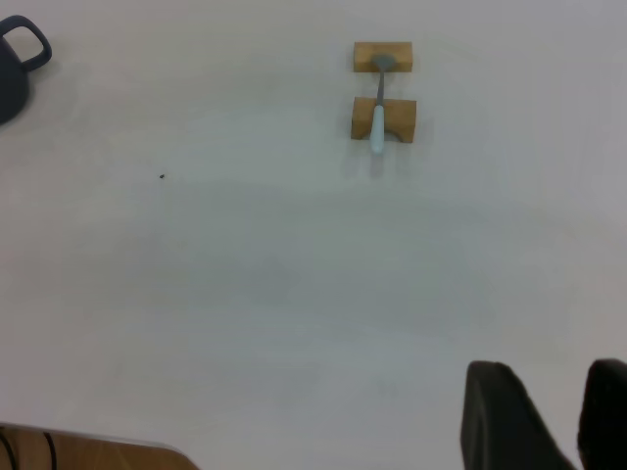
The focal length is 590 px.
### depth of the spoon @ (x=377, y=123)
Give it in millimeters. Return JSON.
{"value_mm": 570}

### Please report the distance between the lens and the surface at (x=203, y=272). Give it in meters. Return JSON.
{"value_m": 0.523}

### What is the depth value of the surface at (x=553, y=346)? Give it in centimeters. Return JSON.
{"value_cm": 48.7}

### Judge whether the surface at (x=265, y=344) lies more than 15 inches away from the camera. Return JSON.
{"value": true}

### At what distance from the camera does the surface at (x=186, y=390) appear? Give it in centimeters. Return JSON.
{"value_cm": 47.2}

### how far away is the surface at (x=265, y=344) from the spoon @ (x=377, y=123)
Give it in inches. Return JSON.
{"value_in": 9.3}

